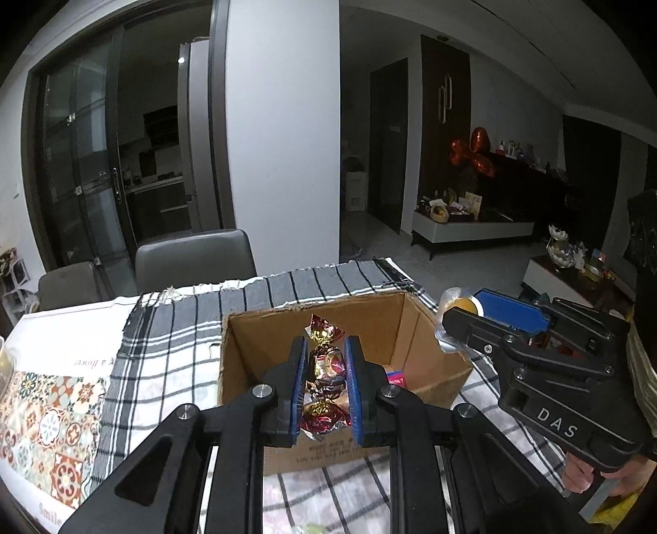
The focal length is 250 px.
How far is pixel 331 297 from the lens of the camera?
57.0 cm

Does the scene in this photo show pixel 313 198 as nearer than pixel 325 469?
No

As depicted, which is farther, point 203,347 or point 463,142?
point 463,142

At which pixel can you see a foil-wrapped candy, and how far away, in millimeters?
(325, 370), 110 millimeters

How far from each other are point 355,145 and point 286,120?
2.515 meters

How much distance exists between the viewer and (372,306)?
31.5cm

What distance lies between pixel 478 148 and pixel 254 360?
9.399 ft

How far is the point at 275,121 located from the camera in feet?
3.525

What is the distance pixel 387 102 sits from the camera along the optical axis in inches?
96.09

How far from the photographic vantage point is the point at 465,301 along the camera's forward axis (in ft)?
0.488

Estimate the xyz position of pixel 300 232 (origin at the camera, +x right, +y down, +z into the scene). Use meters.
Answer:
(-0.143, -0.268, 1.439)

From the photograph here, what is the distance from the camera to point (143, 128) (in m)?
2.255

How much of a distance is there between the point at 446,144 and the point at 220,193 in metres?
2.169

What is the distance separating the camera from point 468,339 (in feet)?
0.397

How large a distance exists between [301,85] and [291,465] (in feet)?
4.661

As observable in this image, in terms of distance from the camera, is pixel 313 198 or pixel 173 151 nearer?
pixel 313 198

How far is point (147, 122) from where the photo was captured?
7.324 ft

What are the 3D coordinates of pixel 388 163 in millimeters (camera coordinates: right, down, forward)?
(771, -1424, 2809)
